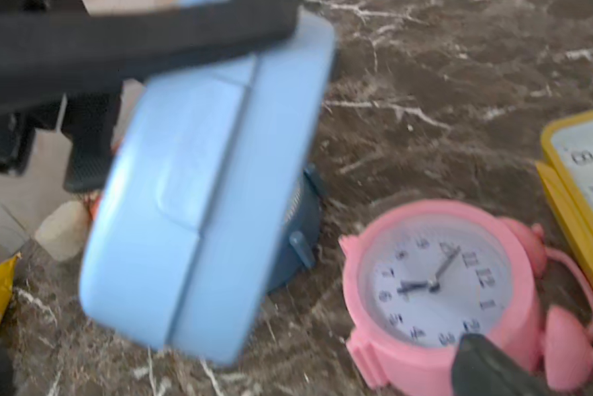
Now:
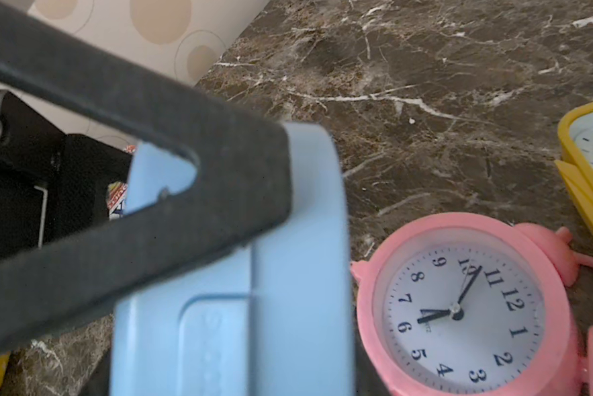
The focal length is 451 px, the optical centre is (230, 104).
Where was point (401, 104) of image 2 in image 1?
[401, 112]
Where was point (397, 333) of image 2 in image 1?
[378, 300]
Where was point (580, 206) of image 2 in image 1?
[554, 204]
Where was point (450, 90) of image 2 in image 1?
[448, 103]
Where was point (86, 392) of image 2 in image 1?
on the gripper
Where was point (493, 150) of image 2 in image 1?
[482, 157]
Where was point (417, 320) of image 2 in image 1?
[397, 290]
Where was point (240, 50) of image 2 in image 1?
hidden
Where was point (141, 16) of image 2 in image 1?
hidden
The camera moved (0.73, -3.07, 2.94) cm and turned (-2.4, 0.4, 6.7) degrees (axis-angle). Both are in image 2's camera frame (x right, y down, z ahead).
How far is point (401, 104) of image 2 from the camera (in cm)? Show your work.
Match in image 1: (401, 112)
Lens distortion: small
With the camera's turn undone = (401, 112) rotated by (2.4, -0.4, -6.7) degrees = (396, 73)
Parallax in y = 73 − 104 = -31 px
Pixels from centre = 73 − 104 = -31 px
Depth = (focal length × move down − pixels from centre × move ahead) / parallax = (451 × (-3.07) − (-31) × 2.94) / (-31) = (-1384.57 − (-91.14)) / (-31) = -1293.43 / (-31) = 41.7 cm
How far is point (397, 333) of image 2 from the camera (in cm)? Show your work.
Match in image 1: (378, 300)
Lens distortion: small, but non-square pixels can throw off triangulation
Estimated depth ≈ 25.7 cm
